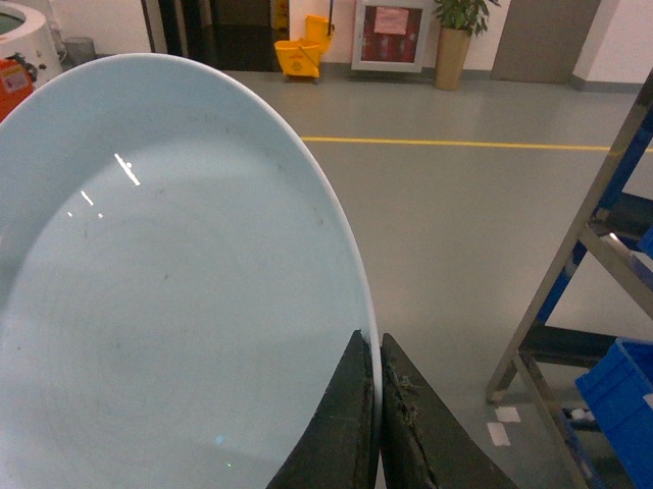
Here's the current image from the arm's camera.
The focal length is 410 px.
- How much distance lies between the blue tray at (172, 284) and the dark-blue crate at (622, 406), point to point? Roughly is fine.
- 1056mm
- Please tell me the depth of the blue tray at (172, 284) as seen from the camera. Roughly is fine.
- 132mm
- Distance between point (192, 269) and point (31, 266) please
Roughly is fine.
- 69mm
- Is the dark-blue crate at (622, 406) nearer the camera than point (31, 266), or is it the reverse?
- point (31, 266)
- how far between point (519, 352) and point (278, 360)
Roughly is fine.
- 1110mm
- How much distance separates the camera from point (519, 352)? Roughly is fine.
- 1074mm
